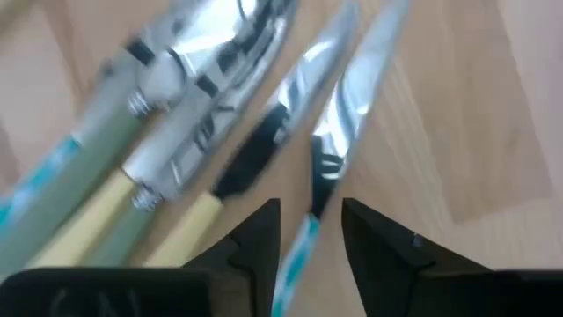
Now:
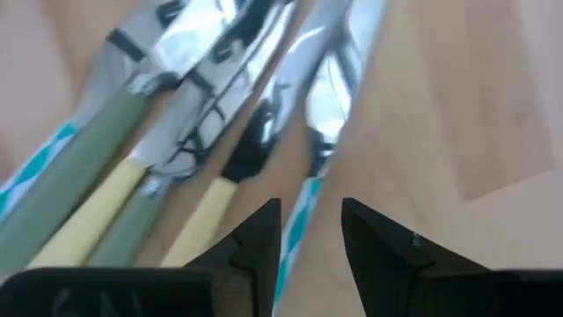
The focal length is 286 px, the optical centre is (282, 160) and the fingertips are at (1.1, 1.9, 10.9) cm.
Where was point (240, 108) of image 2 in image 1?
[233, 126]
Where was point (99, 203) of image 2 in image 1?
[93, 211]
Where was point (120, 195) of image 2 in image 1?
[113, 206]
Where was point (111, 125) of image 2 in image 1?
[107, 137]
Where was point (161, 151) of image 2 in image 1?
[154, 165]
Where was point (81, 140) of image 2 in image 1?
[79, 150]
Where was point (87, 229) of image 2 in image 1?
[80, 234]
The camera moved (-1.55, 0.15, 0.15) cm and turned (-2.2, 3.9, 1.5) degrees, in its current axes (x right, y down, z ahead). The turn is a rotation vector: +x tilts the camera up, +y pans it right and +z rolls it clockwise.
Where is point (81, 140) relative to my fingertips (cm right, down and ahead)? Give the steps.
Match in image 1: (79, 150)
Lens distortion: small
Without the rotation = (79, 150) rotated by (2.2, -3.9, -1.5) degrees = (47, 144)
Parallax in x = 47 − 81 = -34 px
Pixels from centre = 47 − 282 = -235 px
Depth = (focal length × move right − pixels from centre × move ahead) / parallax = (286 × (-1.55) − (-235) × 0.15) / (-34) = (-443.3 − (-35.25)) / (-34) = -408.05 / (-34) = 12.0 cm
Right of the camera = (x − centre x) × depth / focal length = (81 − 282) × 12.0 / 286 = -8.4 cm
Down from the camera = (y − centre y) × depth / focal length = (140 − 160) × 12.0 / 286 = -0.8 cm
From the fingertips = (right, down, depth) − fingertips = (-8.4, -0.8, 12.0) − (1.1, 1.9, 10.9) = (-9.5, -2.7, 1.1) cm
Between the fingers? no
